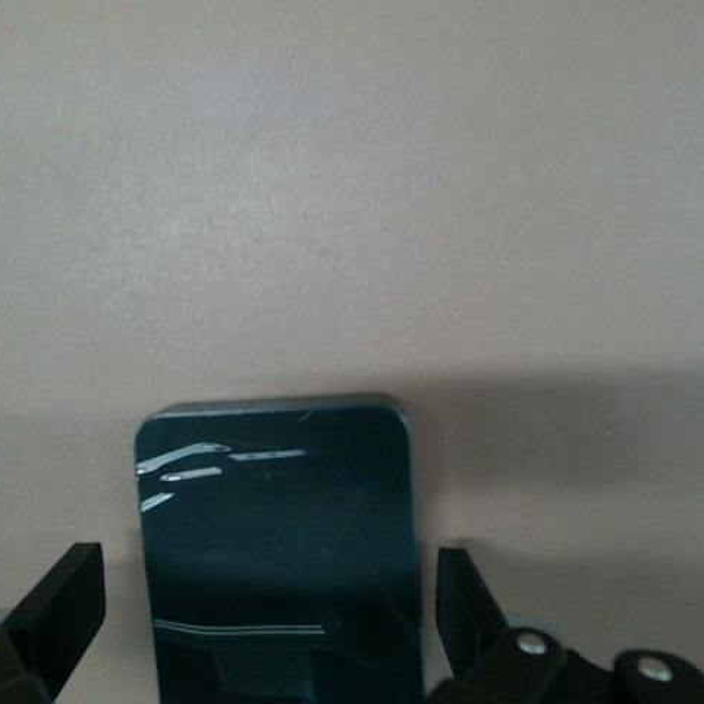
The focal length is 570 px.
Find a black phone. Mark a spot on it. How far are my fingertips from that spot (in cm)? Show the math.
Where the fingertips would meet: at (275, 560), depth ≈ 16.4 cm
Black phone: at (277, 502), depth ≈ 14.6 cm
Forward = object depth - fingertip depth = 14.6 - 16.4 = -1.8 cm
Right of the fingertips ≈ 0.2 cm
Down from the fingertips ≈ -2.2 cm
Straight-line distance = sqrt(forward^2 + right^2 + down^2) = sqrt((-1.8)^2 + 0.2^2 + (-2.2)^2) = 2.8 cm
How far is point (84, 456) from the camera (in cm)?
16.7
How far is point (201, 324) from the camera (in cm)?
16.1
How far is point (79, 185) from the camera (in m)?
0.163
